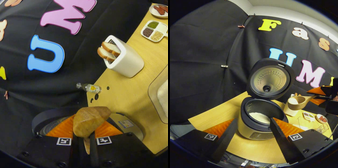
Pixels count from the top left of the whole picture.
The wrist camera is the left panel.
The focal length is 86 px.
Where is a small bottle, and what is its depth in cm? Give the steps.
Position in the image: (88, 87)
Opposite edges: (76, 84), (100, 90)
Size in pixels = sqrt((100 - 76)^2 + (90 - 84)^2) = 25 px
True size ≈ 19.2 cm
Distance from the camera = focal length * true size / size in pixels = 86 * 19.2 / 25 = 66.0 cm
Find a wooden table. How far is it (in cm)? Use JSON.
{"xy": [124, 96], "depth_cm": 42.0}
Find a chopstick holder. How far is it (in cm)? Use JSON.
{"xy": [127, 61], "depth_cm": 30.7}
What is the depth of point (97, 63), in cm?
64.9
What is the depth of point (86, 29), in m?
0.481
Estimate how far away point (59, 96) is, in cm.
88.0
